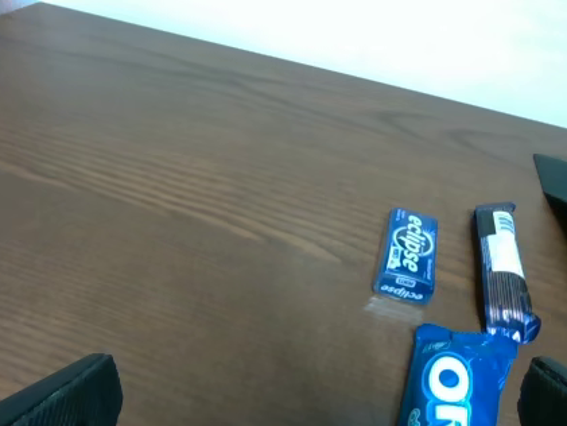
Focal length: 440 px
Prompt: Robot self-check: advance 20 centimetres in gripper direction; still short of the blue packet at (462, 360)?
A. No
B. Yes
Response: A.

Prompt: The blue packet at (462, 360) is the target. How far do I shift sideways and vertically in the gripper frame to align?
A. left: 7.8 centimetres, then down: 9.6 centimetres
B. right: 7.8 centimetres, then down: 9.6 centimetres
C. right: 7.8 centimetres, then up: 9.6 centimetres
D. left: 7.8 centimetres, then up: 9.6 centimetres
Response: B.

